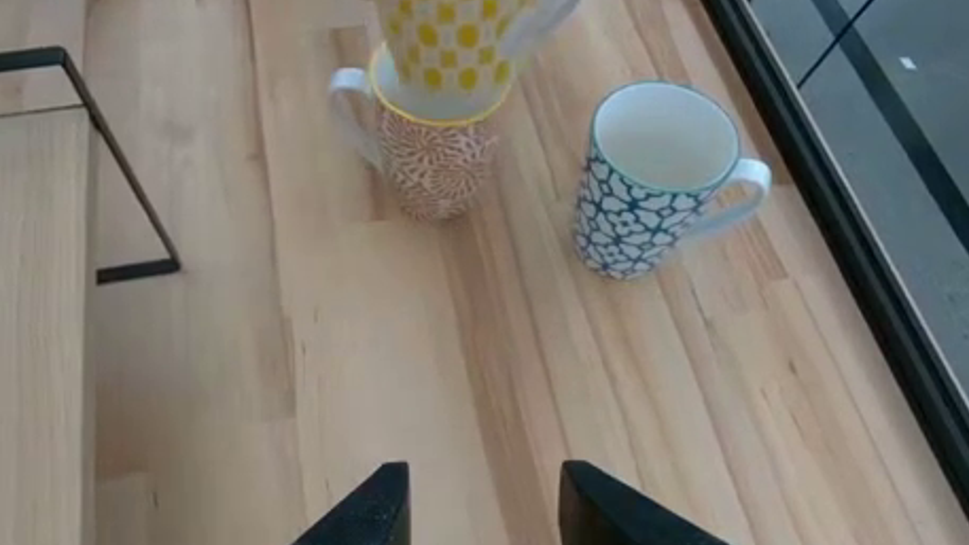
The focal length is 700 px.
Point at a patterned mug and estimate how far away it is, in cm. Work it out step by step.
Position in the image: (666, 162)
Opposite edges: (610, 95), (689, 238)
Apparent size = √((689 − 610)² + (238 − 95)²) = 163 px
True size ≈ 9.9 cm
Depth = focal length × true size / apparent size = 700 × 9.9 / 163 = 42.5 cm
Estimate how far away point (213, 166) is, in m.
0.515
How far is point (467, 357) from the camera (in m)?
0.454
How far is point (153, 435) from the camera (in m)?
0.425
